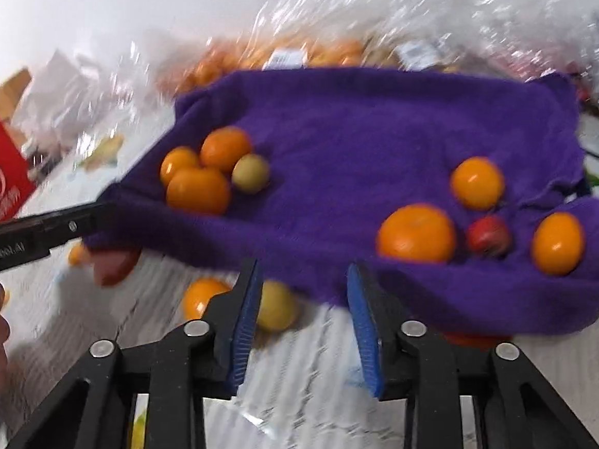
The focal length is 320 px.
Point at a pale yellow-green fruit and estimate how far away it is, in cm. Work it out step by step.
Pixel: (250, 173)
Edge pixels: (242, 192), (260, 156)
Size in pixels = sqrt((260 - 242)^2 + (192 - 156)^2) = 40 px
Physical size: about 2.9 cm
Distance = focal length * physical size / size in pixels = 320 * 2.9 / 40 = 23.2 cm
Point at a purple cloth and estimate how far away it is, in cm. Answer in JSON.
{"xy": [351, 147], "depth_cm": 25.2}
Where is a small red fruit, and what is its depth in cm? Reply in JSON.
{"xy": [488, 237], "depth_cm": 14.2}
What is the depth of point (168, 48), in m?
0.372
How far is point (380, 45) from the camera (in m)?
0.326
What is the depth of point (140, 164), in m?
0.238
